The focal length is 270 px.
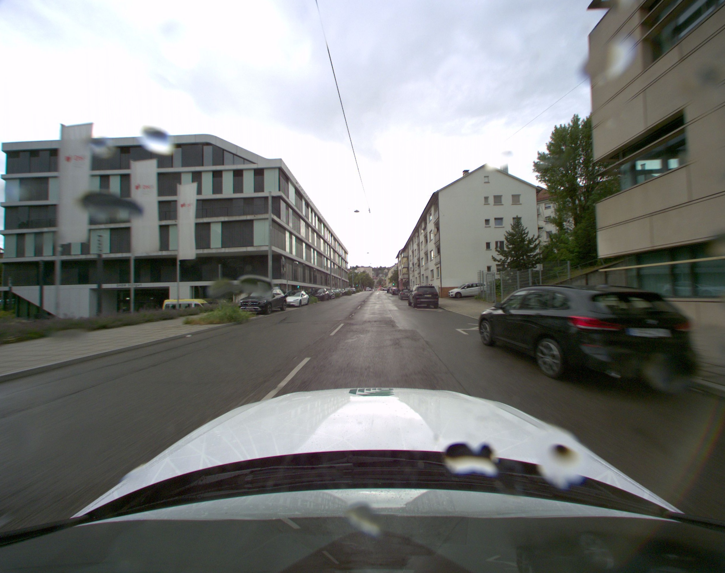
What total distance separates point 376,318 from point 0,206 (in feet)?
175

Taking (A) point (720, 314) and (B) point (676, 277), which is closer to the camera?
(A) point (720, 314)

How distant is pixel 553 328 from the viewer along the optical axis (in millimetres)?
4561

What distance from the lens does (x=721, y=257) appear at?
792 centimetres

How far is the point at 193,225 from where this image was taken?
15.9m

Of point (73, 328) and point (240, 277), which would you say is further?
point (240, 277)

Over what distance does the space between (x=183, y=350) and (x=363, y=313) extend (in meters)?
11.3

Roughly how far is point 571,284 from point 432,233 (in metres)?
19.7

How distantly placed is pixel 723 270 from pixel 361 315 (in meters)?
13.8

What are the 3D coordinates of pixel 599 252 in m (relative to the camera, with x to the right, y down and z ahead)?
(10.12, -1.41, 11.83)

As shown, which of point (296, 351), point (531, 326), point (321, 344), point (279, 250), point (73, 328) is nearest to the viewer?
point (531, 326)

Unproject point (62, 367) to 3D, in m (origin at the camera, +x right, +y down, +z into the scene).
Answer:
(-6.72, 1.80, 5.98)

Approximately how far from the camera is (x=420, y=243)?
1895 inches

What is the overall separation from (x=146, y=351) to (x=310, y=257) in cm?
4161

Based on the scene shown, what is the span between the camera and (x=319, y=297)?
1303 inches

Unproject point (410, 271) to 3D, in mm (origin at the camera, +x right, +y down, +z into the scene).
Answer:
(10158, -3179, 64770)

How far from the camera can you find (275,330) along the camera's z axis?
11584mm

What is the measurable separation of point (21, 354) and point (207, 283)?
92.3 ft

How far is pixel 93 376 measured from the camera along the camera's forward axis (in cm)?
568

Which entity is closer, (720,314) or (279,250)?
(720,314)

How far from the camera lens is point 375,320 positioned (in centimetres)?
1379

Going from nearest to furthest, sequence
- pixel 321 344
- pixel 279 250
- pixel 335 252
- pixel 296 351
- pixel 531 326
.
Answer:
pixel 531 326
pixel 296 351
pixel 321 344
pixel 279 250
pixel 335 252

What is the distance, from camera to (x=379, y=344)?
7.95 m
